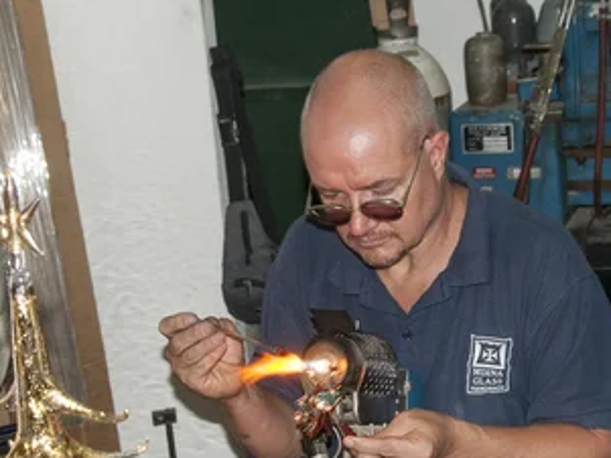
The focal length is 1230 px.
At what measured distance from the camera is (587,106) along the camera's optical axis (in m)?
3.91

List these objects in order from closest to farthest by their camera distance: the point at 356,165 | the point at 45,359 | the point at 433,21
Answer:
the point at 45,359, the point at 356,165, the point at 433,21

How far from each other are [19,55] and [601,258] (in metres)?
1.85

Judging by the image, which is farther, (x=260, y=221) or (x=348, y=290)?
(x=260, y=221)

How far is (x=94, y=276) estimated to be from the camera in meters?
3.88

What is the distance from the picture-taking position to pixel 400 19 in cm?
423

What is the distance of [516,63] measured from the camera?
14.7ft

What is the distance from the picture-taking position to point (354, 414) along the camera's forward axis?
210 centimetres

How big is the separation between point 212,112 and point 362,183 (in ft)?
4.98

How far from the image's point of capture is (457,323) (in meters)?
2.52

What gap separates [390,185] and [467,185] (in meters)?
0.36

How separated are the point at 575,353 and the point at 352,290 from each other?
0.50 metres

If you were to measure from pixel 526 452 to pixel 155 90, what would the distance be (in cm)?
193

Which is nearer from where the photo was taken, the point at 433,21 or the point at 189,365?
the point at 189,365

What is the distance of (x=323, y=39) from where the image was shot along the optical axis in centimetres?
516

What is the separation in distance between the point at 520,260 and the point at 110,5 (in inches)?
68.5

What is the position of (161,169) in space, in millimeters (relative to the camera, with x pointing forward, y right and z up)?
(3824, -444, 184)

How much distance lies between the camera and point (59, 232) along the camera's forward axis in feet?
12.2

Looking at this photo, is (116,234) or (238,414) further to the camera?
(116,234)

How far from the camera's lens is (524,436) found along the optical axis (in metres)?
2.29

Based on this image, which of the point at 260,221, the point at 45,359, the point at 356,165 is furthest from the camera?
the point at 260,221

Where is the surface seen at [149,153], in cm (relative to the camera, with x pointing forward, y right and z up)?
(382, -48, 23)

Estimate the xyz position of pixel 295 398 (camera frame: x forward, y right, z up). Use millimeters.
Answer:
(2697, -22, -373)
